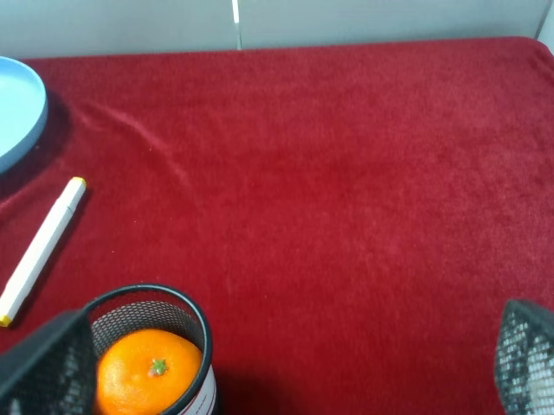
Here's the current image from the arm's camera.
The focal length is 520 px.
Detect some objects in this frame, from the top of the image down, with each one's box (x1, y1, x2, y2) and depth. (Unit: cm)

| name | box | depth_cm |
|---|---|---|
| white marker | [0, 177, 86, 327] | 42.5 |
| black mesh cup | [85, 284, 219, 415] | 33.0 |
| orange fruit | [95, 329, 202, 415] | 31.2 |

